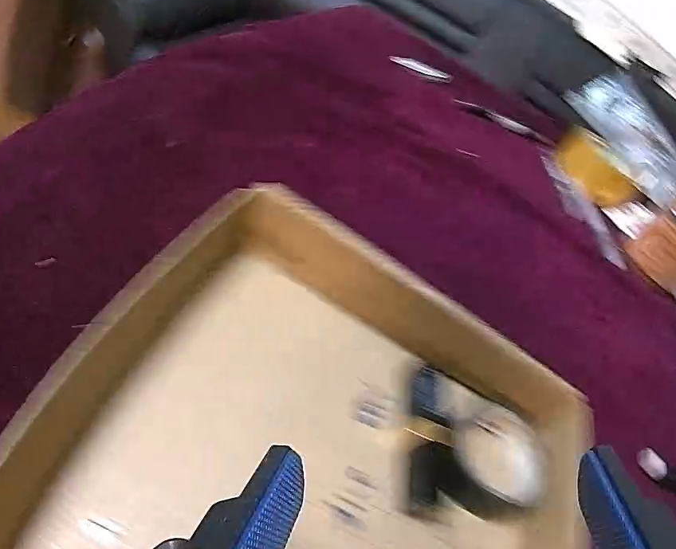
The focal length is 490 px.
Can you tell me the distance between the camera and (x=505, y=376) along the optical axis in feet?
0.788

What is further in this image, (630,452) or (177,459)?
(630,452)

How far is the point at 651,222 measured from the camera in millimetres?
456

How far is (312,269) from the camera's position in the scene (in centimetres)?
24.8

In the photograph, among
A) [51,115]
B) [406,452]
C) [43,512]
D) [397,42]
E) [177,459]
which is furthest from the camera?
[397,42]

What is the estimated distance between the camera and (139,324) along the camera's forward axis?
17.1cm

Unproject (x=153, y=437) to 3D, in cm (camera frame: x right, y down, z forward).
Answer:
(-7.3, 5.9, 17.1)

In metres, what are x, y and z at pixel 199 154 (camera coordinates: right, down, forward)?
(-0.084, -0.072, 0.280)

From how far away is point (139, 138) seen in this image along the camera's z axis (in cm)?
26.7

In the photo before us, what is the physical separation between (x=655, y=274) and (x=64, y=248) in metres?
0.535

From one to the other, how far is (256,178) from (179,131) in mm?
59

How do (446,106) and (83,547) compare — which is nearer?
(83,547)

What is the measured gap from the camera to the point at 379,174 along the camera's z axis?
35.0 cm

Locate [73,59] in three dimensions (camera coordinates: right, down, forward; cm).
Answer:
(-71.3, -56.7, 106.1)

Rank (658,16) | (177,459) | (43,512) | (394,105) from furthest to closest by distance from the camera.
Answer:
(658,16) > (394,105) > (177,459) > (43,512)

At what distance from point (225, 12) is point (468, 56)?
0.704 metres

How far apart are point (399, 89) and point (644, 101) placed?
119.4 cm

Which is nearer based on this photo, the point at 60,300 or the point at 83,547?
the point at 83,547

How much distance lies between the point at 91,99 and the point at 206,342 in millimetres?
186

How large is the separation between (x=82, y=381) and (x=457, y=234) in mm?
272

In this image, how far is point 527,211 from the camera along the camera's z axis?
42.1 cm

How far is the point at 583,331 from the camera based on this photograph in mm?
341

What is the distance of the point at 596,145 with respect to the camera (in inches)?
21.18
